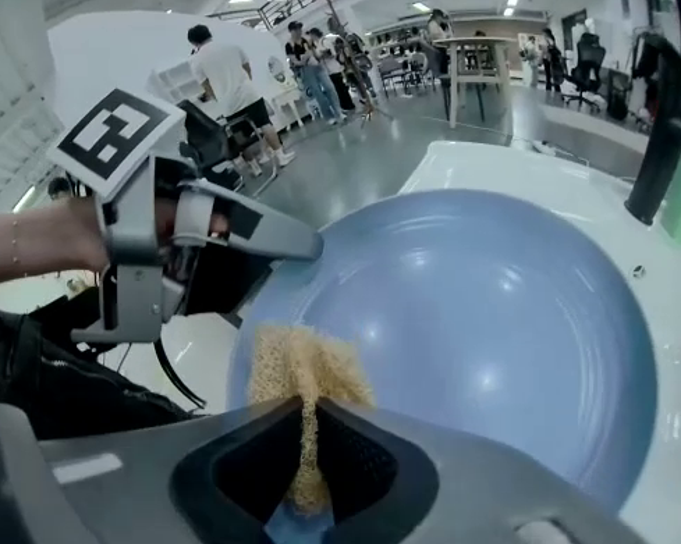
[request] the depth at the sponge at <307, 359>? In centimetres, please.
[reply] 10.4 cm
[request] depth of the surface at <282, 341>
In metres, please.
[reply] 0.109 m
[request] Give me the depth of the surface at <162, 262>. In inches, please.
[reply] 3.7 in
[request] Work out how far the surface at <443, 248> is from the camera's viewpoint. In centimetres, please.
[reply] 16.2 cm
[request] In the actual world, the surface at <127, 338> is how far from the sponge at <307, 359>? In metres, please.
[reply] 0.107 m
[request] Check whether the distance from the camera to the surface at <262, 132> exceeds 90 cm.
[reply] yep
